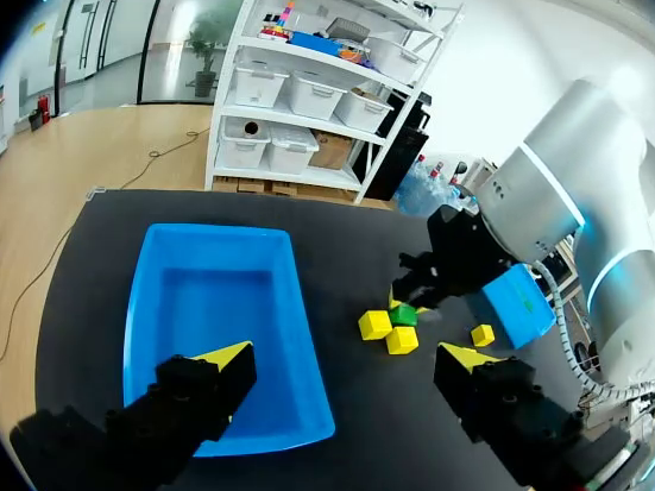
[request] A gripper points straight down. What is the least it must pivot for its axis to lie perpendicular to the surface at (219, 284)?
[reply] About 1 deg
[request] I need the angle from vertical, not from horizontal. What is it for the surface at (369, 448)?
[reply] About 90 deg
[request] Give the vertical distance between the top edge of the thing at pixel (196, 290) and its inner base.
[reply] About 2.8 inches
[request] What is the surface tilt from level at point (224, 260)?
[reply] About 88 deg
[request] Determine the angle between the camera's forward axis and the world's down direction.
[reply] About 48 deg
